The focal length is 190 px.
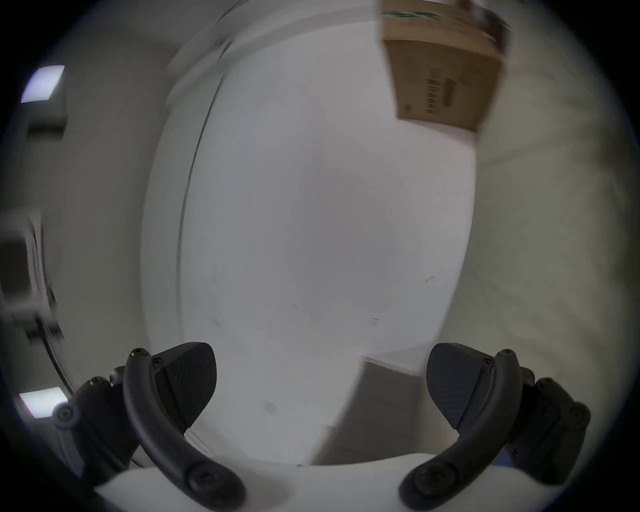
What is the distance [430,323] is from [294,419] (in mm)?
1624

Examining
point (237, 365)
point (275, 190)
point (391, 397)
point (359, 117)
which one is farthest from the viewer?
point (237, 365)

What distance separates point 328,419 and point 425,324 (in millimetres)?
1219

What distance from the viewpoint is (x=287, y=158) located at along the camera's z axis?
1232mm

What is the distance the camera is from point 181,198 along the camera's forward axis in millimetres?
1891

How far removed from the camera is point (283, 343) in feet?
4.51

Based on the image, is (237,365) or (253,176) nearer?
(253,176)

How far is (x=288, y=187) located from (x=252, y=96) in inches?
45.50

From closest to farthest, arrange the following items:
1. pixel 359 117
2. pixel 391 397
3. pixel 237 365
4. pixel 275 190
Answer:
pixel 391 397 → pixel 359 117 → pixel 275 190 → pixel 237 365

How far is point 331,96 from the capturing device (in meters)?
1.05

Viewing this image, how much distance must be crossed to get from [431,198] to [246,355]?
1.95m

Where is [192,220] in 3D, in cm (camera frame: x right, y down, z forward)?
(-142.5, -41.0, 178.3)

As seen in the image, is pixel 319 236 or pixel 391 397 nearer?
pixel 391 397

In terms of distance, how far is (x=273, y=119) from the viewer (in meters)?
1.25

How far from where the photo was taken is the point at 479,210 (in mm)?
695

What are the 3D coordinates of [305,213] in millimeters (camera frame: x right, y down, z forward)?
(-98, -283, 1212)

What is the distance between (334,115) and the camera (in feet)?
3.48

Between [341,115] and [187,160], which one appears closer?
[341,115]

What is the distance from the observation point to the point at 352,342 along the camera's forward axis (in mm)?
1150

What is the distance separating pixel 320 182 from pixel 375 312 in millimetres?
879

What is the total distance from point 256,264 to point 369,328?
36.78 inches

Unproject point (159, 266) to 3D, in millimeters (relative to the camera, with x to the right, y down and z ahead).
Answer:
(-2510, 155, 2274)

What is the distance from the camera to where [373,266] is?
106.5cm
